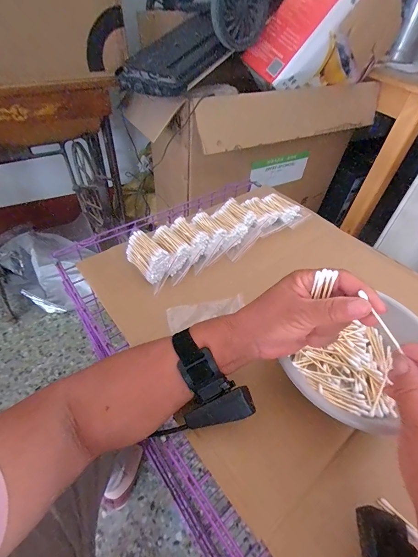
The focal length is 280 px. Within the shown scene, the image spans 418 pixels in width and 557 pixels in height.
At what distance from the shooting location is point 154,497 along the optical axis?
0.737 metres

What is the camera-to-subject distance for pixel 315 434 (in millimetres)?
328

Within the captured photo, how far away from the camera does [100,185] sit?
3.327 ft

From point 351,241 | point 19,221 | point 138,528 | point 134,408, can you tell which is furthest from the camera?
point 19,221

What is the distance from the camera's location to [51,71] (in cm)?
59.2

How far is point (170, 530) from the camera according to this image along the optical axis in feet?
2.287

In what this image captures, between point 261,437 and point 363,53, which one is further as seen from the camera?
point 363,53

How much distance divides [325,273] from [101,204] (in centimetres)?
103.3

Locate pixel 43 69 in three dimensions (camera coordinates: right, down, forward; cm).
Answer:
(-32.6, -41.1, 55.5)

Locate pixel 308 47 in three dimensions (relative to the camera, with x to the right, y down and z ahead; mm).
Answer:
(275, -640, 783)

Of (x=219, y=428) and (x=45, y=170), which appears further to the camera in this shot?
(x=45, y=170)

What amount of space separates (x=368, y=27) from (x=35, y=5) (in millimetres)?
817

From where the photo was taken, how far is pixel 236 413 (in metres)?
0.293

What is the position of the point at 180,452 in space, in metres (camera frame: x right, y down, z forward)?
(-0.081, 0.495, 0.804)

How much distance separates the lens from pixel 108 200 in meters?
1.110

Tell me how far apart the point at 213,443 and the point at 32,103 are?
78.7 cm

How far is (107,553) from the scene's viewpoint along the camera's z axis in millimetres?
657

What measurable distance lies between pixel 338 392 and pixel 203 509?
24.28 inches

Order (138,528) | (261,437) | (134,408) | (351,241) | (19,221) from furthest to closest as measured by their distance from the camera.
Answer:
(19,221), (138,528), (351,241), (261,437), (134,408)

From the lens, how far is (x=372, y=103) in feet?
3.398

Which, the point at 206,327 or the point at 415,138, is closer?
the point at 206,327

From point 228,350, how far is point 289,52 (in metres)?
0.900

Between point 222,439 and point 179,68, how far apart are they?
2.454 feet
